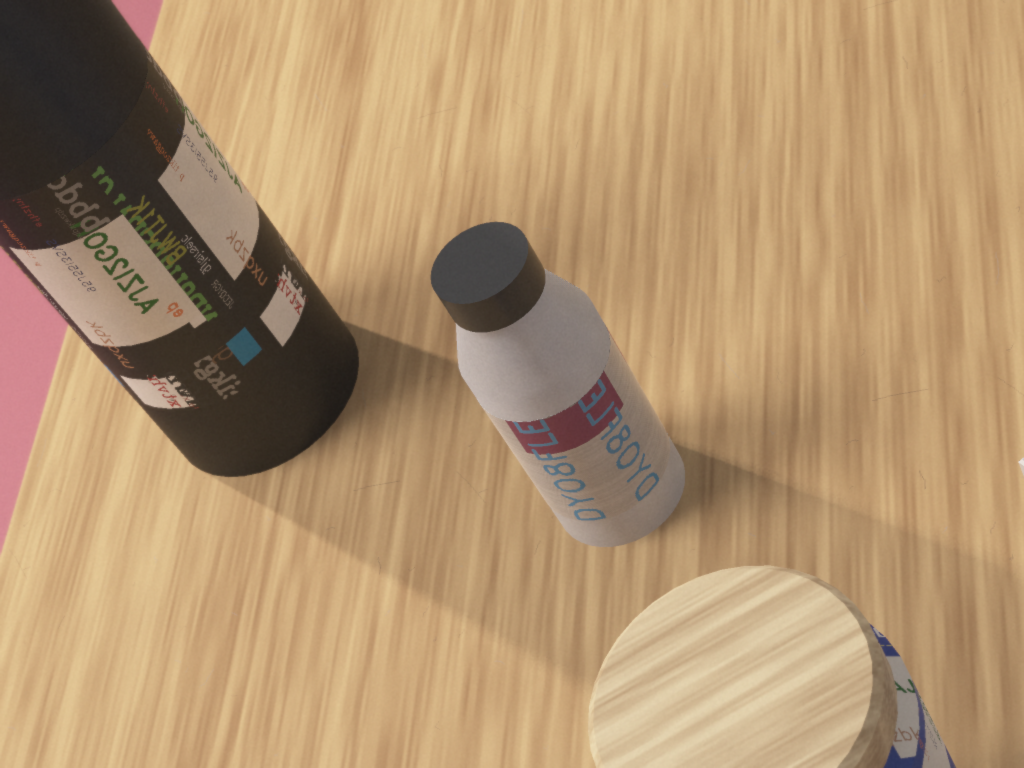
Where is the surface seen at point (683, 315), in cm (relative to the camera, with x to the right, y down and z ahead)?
(5.8, -2.3, 68.6)

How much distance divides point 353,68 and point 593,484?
11.74 inches

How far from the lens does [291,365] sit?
0.697 m

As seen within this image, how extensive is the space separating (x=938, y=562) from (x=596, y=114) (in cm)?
25.4

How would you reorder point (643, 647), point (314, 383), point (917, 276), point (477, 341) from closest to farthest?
point (643, 647)
point (477, 341)
point (917, 276)
point (314, 383)

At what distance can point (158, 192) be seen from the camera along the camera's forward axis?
63.4 cm

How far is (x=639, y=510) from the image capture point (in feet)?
2.054

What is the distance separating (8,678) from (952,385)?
0.338 meters

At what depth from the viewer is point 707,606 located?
1.475 feet

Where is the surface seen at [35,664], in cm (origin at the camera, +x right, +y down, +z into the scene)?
(-16.6, 9.8, 70.6)

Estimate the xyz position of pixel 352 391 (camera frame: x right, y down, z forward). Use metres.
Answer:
(-0.057, 0.003, 0.726)

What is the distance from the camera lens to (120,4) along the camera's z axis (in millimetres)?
2519

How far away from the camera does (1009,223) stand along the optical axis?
0.654 metres

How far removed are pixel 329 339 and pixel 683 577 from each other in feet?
0.553

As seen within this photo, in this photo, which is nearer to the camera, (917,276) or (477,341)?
(477,341)

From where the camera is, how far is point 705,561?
0.619m

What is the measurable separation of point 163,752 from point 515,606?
0.126 metres

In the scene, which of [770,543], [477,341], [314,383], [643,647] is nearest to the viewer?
[643,647]

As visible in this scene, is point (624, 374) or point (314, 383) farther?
point (314, 383)

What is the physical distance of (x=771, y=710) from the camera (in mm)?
427

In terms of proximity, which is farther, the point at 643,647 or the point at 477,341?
the point at 477,341

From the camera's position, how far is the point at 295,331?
69.6 cm

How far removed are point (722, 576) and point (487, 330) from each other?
141mm
